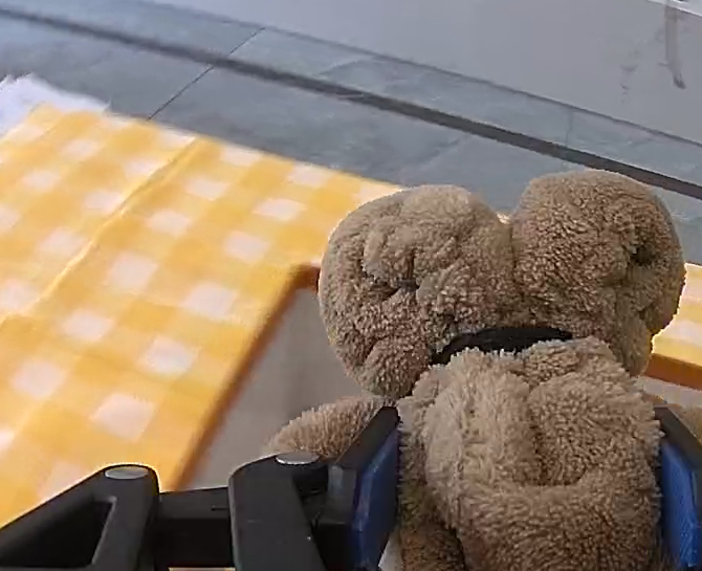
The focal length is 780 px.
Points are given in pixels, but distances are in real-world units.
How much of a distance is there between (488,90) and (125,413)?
4.612 feet

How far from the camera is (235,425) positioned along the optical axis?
0.322m

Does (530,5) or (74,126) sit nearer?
(74,126)

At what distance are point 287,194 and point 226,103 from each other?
0.985 meters

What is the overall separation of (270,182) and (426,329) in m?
0.472

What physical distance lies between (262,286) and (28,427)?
183 mm

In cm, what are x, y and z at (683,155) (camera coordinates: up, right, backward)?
(27.7, 70.1, -154.7)

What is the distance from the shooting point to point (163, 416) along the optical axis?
1.408ft

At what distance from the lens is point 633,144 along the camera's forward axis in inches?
61.56

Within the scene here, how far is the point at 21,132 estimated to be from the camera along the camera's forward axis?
63.6cm

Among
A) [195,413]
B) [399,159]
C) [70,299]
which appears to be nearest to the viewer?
[195,413]

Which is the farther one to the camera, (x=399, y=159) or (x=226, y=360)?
(x=399, y=159)

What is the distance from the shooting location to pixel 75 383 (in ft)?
1.439

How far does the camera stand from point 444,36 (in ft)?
5.452

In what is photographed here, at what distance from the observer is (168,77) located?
62.45 inches

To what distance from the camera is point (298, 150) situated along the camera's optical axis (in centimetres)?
141.1

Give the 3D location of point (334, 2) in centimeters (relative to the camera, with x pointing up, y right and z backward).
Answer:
(63.3, -5.5, -170.2)

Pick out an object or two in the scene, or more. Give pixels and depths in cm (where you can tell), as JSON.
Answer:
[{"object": "brown plush bear", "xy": [520, 369]}, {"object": "yellow checked tabletop", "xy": [6, 337], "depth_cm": 45.9}, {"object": "box", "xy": [687, 374], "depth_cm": 33.3}]
